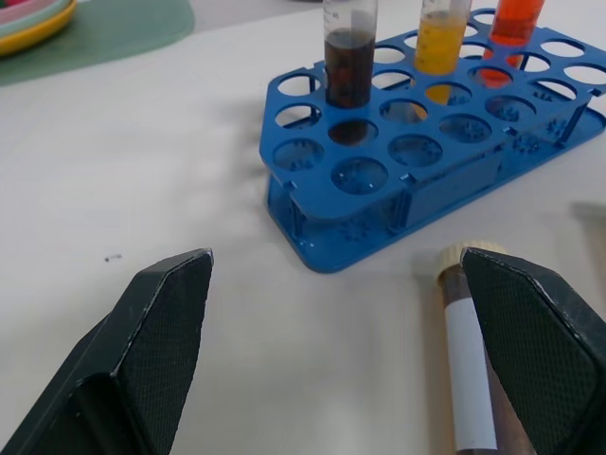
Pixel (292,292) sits 20 cm from the camera.
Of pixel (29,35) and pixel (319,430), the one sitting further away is pixel (29,35).
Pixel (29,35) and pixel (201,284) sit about 47 cm from each other.
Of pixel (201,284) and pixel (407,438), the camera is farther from pixel (407,438).
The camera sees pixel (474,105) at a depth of 21 cm.
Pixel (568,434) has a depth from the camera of 6 cm.
